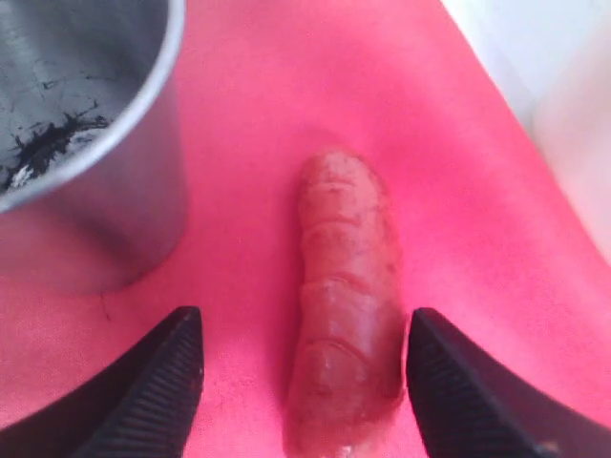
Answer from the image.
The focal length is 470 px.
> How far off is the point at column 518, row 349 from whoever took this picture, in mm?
133 mm
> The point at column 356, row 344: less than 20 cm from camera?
yes
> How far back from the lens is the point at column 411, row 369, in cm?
11 cm
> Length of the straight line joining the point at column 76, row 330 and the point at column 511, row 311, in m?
0.12 m
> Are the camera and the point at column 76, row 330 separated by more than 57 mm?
yes
